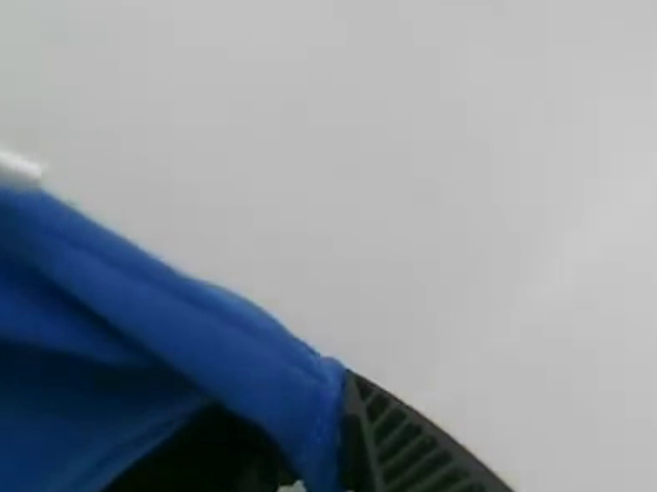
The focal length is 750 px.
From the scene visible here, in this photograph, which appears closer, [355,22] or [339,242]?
[355,22]

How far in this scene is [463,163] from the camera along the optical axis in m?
0.55

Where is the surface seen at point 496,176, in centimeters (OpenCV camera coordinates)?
(12.6, -5.2, 55.6)

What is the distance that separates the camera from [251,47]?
1.585ft

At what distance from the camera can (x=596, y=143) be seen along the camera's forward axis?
0.55 m

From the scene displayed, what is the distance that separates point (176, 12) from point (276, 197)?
145mm

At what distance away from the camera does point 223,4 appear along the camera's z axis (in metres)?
0.47

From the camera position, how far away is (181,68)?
0.48 meters

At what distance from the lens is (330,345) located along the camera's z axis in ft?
2.10

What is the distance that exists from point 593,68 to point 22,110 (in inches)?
14.91

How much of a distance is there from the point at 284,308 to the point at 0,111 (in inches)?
9.79

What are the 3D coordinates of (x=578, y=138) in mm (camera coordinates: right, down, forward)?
(183, -79, 542)

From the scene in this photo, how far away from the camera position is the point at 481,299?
2.064 feet

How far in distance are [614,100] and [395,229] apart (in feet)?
0.60

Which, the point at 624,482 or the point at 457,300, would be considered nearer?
the point at 624,482

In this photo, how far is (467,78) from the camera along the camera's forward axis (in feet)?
1.67

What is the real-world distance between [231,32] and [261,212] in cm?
13.4

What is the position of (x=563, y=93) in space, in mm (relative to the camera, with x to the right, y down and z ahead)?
(166, -108, 522)

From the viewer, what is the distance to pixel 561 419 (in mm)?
572

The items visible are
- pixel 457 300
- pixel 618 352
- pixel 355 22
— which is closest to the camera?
pixel 355 22

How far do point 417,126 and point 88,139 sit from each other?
0.723 ft

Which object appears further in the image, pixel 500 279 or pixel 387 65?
pixel 500 279

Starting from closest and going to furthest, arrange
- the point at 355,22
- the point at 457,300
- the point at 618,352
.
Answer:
the point at 355,22
the point at 618,352
the point at 457,300
